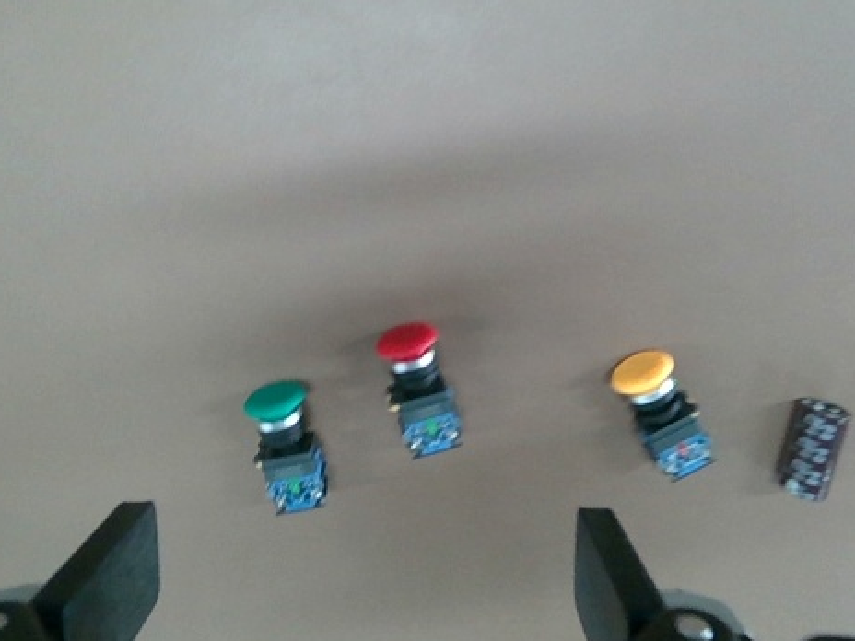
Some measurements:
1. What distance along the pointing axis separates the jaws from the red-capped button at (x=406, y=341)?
Roughly 27.0 cm
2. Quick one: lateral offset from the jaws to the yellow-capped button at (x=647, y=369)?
Right 15.5 cm
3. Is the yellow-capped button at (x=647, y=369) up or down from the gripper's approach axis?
Down
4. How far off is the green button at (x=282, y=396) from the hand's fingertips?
Roughly 28.9 cm
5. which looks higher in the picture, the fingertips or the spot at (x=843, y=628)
The fingertips
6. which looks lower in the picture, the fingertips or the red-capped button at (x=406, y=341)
The fingertips
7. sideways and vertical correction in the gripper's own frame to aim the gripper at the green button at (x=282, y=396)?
Left 7.2 cm, down 5.3 cm
